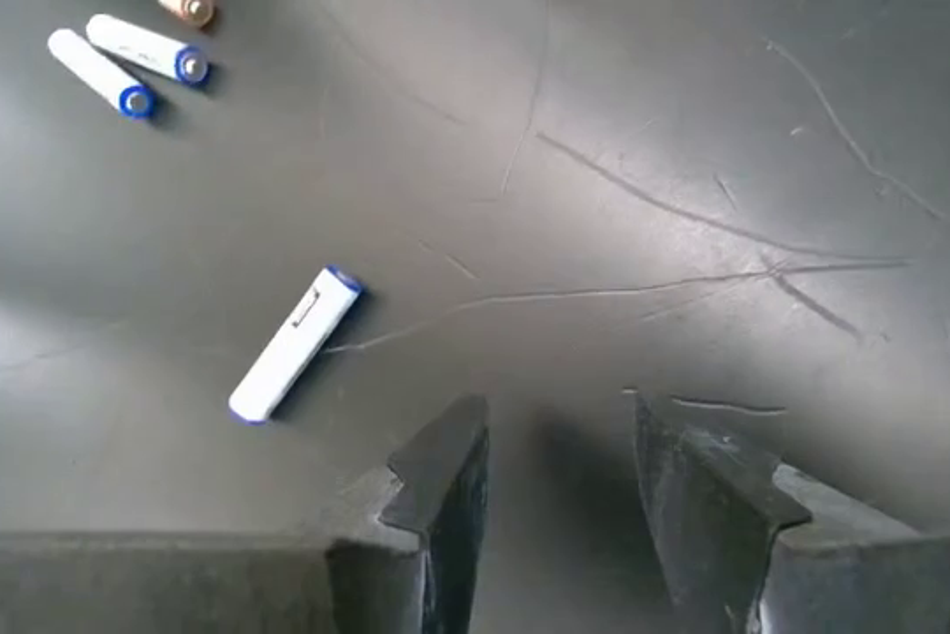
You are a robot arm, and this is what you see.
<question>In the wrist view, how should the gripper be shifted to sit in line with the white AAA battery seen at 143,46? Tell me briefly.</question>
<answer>Roughly 117 mm to the left and 73 mm up.</answer>
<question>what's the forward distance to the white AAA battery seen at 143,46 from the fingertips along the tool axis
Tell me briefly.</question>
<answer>Approximately 89 mm.</answer>
